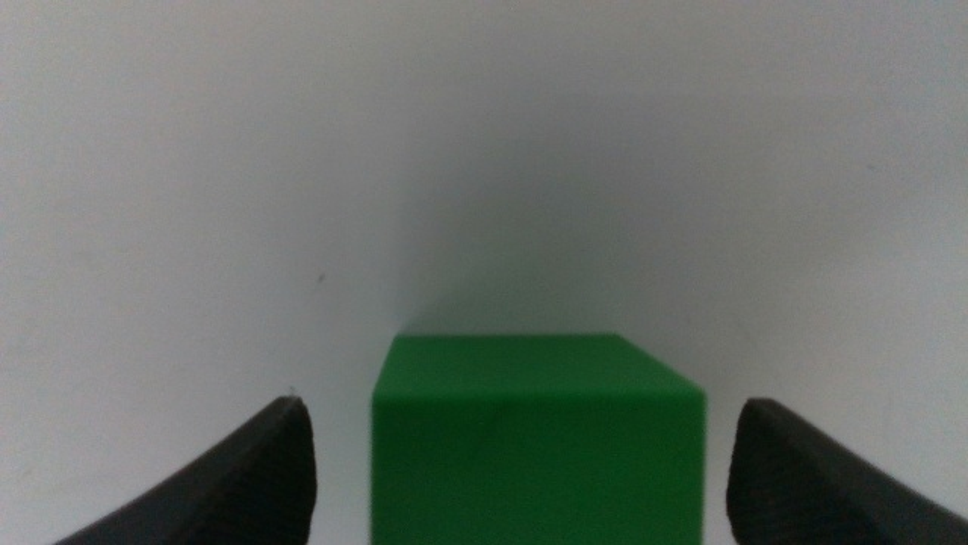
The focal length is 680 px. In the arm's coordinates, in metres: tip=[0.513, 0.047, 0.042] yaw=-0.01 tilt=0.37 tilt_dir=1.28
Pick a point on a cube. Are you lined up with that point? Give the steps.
Cube: pixel (539, 439)
Spot straight below the gripper: (516, 460)
Offset right in the image ≈ 0.004 m
Offset up in the image ≈ 0.004 m
Image right, in the arm's axes = (cos(yaw), sin(yaw)) = (cos(-0.01), sin(-0.01)) = (1.000, -0.010)
Image up, in the arm's axes = (-sin(yaw), cos(yaw)) = (0.010, 1.000)
Move = offset right * image right + offset up * image up = 0.004 * (1.000, -0.010) + 0.004 * (0.010, 1.000) = (0.004, 0.004) m
Goal = tip + move = (0.513, 0.047) + (0.004, 0.004) = (0.517, 0.051) m
Length of the move = sqrt(0.004^2 + 0.004^2) = 0.006 m
Lined up (within 0.02 m)? 0.006 < 0.02, so yes
